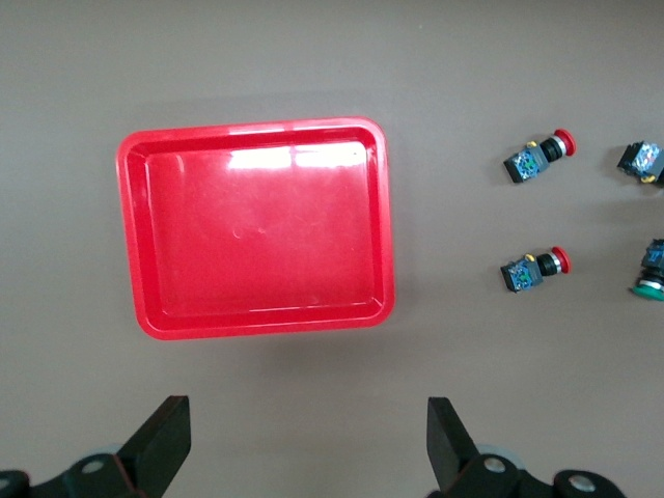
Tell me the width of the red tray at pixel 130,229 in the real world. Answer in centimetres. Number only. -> 33.2
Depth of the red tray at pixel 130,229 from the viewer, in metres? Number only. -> 0.501
